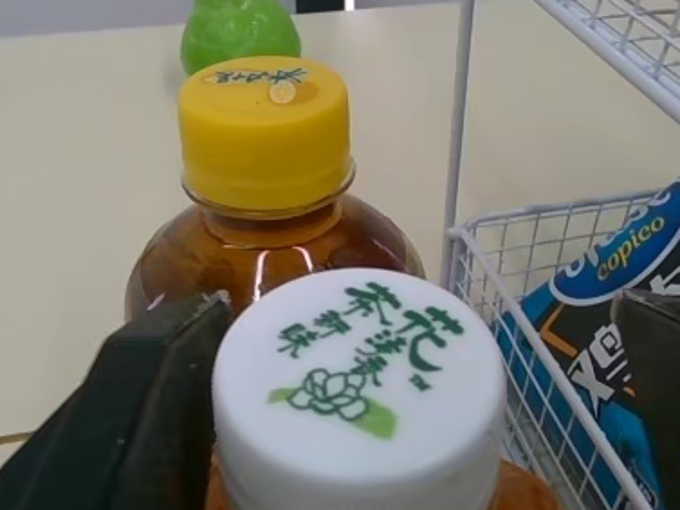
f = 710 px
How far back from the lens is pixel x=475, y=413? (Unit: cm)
6.4 cm
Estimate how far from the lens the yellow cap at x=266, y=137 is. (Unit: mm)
113 mm
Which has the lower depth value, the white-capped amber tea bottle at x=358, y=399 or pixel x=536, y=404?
the white-capped amber tea bottle at x=358, y=399
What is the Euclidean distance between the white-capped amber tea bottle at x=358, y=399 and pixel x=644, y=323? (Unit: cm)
5.1 cm
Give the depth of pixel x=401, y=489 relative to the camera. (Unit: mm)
61 mm
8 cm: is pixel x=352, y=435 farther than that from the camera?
no
